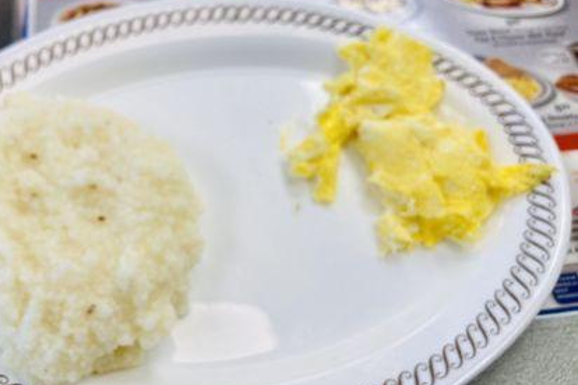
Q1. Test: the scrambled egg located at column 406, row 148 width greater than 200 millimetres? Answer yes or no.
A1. No

